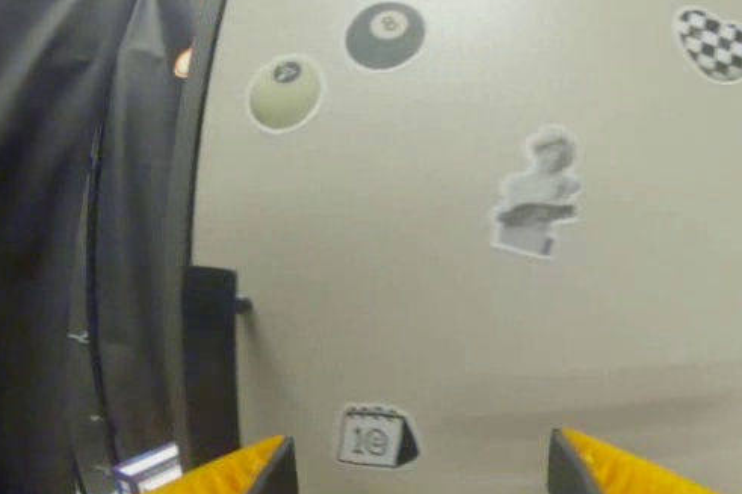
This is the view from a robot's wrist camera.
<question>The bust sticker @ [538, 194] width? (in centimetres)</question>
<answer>Best guess: 3.6 centimetres.</answer>
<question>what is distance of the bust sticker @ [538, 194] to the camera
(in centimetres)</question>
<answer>I'd say 21.6 centimetres.</answer>
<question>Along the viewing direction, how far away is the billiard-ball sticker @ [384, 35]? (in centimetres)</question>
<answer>Its depth is about 24.3 centimetres.</answer>
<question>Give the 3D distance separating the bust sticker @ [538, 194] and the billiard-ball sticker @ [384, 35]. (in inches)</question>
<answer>Looks like 5.1 inches.</answer>
